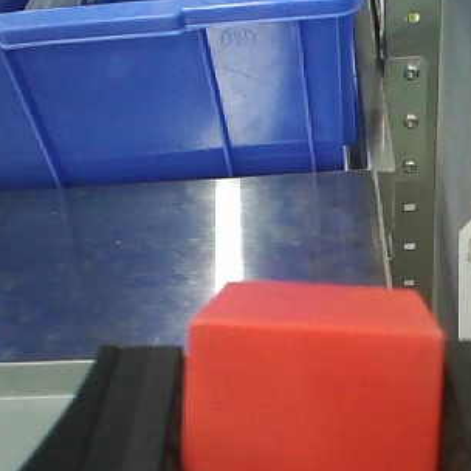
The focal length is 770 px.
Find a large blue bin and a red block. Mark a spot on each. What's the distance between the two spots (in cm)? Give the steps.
Large blue bin: at (206, 67), depth ≈ 51.6 cm
Red block: at (313, 380), depth ≈ 9.4 cm
Difference in the image plane ≈ 12.3 cm
Depth difference = 51.6 − 9.4 = 42.2 cm
Straight-line distance = √(difference in the image plane² + depth difference²) = √(12.3² + 42.2²) = 44.0 cm
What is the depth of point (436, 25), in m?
0.574
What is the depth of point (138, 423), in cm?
9.1
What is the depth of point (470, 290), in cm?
89.5
